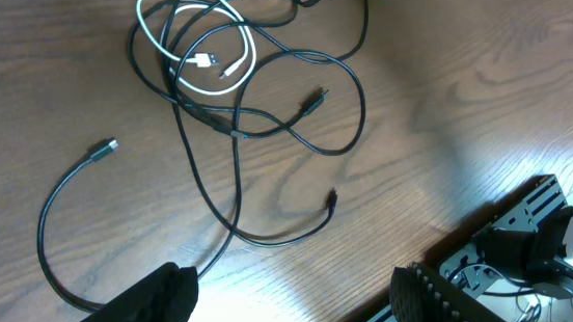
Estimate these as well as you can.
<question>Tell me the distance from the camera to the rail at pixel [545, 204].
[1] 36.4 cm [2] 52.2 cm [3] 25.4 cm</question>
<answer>[2]</answer>
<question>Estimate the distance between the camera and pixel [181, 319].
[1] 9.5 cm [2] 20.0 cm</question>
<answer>[1]</answer>
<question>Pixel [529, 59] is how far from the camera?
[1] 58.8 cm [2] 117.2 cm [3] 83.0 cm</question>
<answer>[1]</answer>
